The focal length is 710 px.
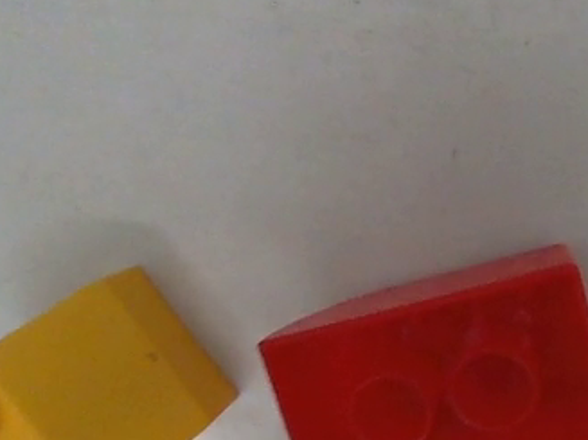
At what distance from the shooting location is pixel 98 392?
0.386 feet

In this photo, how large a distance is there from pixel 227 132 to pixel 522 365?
65mm

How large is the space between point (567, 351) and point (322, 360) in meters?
0.036

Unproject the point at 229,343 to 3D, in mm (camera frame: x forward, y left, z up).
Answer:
(132, 12, -23)

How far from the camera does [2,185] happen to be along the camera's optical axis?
5.60 inches

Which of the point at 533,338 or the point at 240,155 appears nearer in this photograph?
the point at 533,338

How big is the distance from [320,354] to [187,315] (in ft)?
0.123

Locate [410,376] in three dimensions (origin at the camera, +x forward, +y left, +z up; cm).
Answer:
(10.0, -1.7, -2.3)

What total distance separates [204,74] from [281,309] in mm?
43

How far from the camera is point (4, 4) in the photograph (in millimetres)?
137

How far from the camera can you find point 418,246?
0.391ft

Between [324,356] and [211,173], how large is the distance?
4.2cm

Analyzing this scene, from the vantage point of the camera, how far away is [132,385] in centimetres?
12.0

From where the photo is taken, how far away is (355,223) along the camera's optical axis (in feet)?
0.400

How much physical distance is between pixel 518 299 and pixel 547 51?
0.042m

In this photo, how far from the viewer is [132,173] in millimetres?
134

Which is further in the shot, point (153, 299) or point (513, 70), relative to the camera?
point (153, 299)

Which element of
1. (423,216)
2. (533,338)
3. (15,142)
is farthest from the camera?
(15,142)

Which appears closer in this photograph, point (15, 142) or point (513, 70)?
point (513, 70)

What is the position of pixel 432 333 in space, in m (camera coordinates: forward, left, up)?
(0.098, -0.020, -0.016)

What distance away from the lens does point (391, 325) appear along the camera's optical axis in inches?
3.95

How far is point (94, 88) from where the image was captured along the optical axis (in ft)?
0.439

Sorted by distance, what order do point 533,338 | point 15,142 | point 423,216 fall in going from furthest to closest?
point 15,142
point 423,216
point 533,338
